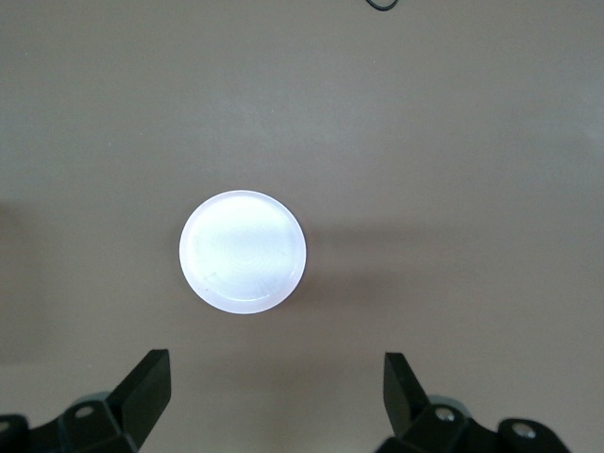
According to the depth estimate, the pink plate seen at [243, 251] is 545 millimeters from the camera.
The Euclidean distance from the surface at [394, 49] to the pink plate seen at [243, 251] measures 358 millimeters.
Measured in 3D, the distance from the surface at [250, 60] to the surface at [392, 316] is 429 millimeters.
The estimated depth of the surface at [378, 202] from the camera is 538 millimeters.
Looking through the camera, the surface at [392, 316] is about 564 millimeters away.
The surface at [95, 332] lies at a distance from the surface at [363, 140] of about 503 millimeters.
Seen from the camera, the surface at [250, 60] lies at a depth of 506 millimeters.
